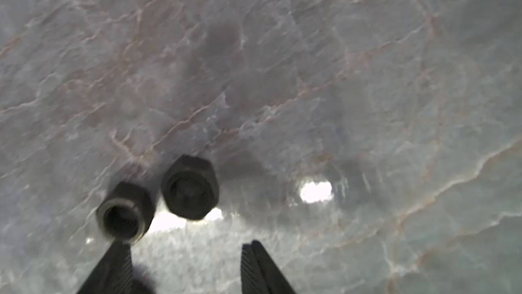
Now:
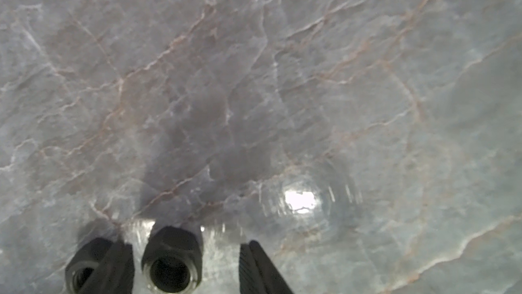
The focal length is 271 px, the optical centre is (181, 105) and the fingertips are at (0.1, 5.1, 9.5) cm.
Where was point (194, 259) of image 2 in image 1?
[211, 187]
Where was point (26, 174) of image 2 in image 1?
[50, 108]
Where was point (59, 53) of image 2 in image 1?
out of view
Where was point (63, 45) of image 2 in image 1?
out of view
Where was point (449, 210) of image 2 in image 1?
[464, 129]
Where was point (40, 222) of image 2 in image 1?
[63, 156]
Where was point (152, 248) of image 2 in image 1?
[170, 176]
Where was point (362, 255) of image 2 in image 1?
[378, 178]
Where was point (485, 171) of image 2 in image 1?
[502, 86]
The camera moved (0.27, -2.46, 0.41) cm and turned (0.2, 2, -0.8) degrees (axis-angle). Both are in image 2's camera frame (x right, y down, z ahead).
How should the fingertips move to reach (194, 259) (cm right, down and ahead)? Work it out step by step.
Match in image 1: (211, 187)
Lens distortion: small
With the camera's turn undone = (211, 187) rotated by (-0.2, -2, 0.8) degrees = (200, 188)
Disparity in y = 188 - 259 = -71 px
Pixels from centre = 188 - 105 = 83 px
Depth = (focal length · move down - pixels from centre · move ahead) / disparity = (271 · (-2.46) - 83 · 0.41) / (-71) = (-666.66 - 34.03) / (-71) = -700.69 / (-71) = 9.9 cm
Right of the camera ≈ 0.5 cm
Down from the camera ≈ 5.2 cm
From the fingertips = (right, down, depth) - fingertips = (0.5, 5.2, 9.9) - (0.1, 5.1, 9.5) = (0.4, 0.1, 0.4) cm
Between the fingers? yes
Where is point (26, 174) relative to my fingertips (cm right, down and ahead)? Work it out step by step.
Match in image 1: (50, 108)
Lens distortion: small
With the camera's turn undone = (50, 108) rotated by (-0.2, -2, 0.8) degrees = (38, 107)
Disparity in y = 107 - 174 = -67 px
Pixels from centre = 107 - 105 = 2 px
Depth = (focal length · move down - pixels from centre · move ahead) / disparity = (271 · (-2.46) - 2 · 0.41) / (-67) = (-666.66 - 0.82) / (-67) = -667.48 / (-67) = 10.0 cm
Right of the camera = (x - centre x) · depth / focal length = (26 - 181) · 10.0 / 271 = -5.7 cm
Down from the camera = (y - centre y) · depth / focal length = (174 - 105) · 10.0 / 271 = 2.5 cm
From the fingertips = (right, down, depth) - fingertips = (-5.7, 2.5, 10.0) - (0.1, 5.1, 9.5) = (-5.8, -2.6, 0.5) cm
Between the fingers? no
